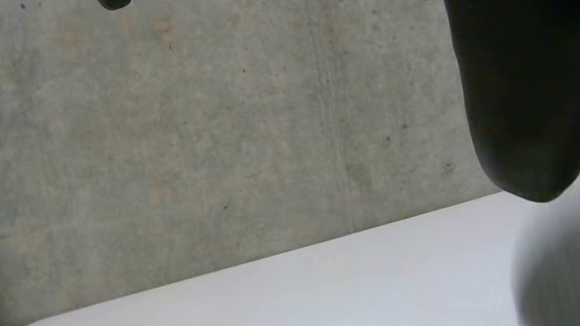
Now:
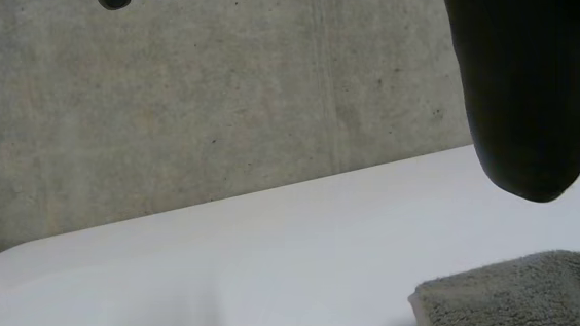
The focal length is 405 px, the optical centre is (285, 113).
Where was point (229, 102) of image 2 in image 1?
[240, 167]
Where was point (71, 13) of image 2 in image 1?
[84, 89]
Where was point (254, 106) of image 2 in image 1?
[265, 170]
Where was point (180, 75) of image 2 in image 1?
[191, 143]
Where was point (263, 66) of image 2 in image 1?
[272, 130]
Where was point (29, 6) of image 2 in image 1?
[44, 85]
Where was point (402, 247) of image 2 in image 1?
[423, 325]
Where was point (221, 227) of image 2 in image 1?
[236, 301]
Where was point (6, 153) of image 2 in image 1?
[20, 230]
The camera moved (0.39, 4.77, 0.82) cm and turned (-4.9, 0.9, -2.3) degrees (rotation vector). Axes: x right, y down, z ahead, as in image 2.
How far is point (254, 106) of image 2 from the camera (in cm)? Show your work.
Match in image 1: (265, 170)
Lens distortion: small
Corrected for the turn = (265, 170) rotated by (4.9, -0.9, 2.3) degrees = (257, 134)
Disparity in y = 134 - 106 = 28 px
Pixels from centre = 134 - 113 = 21 px
Depth = (focal length * move down - pixels from centre * move ahead) / disparity = (405 * 4.77 - 21 * 0.82) / 28 = (1931.85 - 17.22) / 28 = 1914.63 / 28 = 68.4 cm
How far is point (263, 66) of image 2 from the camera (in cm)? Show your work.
Match in image 1: (272, 130)
Lens distortion: small
Corrected for the turn = (272, 130) rotated by (4.9, -0.9, 2.3) degrees = (266, 95)
Disparity in y = 95 - 66 = 29 px
Pixels from centre = 95 - 113 = -18 px
Depth = (focal length * move down - pixels from centre * move ahead) / disparity = (405 * 4.77 - (-18) * 0.82) / 29 = (1931.85 - (-14.76)) / 29 = 1946.61 / 29 = 67.1 cm
